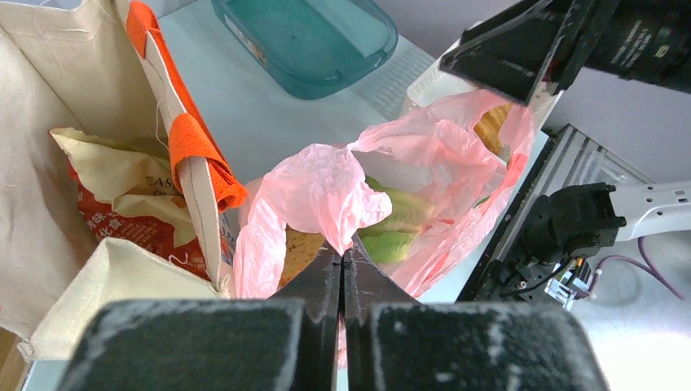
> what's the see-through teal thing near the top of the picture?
a plastic container
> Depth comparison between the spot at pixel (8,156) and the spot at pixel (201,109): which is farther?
the spot at pixel (201,109)
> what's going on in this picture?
a robot gripper is at a thin pink plastic bag with food-like items inside, next to a cream tote with orange handles and a teal container on a pale table, with another robot arm to the right.
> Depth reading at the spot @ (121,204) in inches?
~13.3 in
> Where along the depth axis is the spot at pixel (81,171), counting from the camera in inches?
~12.8 in
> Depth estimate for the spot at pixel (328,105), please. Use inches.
~24.5 in
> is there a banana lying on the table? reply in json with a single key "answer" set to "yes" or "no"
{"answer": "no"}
